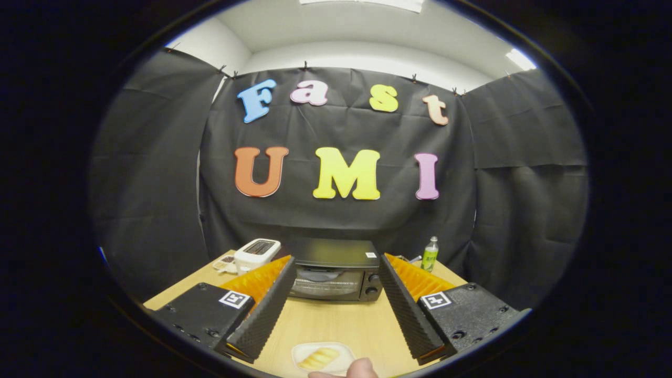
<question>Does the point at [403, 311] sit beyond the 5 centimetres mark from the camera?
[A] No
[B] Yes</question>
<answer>[B]</answer>
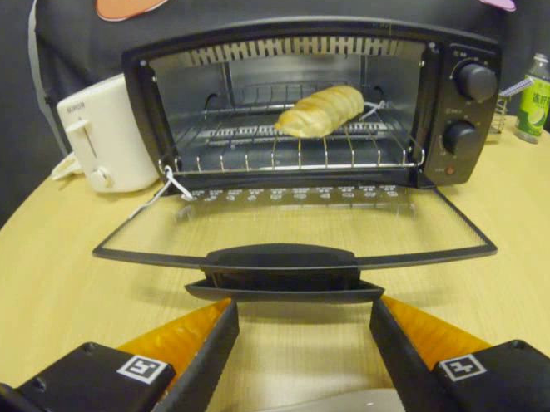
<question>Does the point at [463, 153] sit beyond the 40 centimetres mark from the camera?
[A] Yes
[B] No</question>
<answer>[B]</answer>
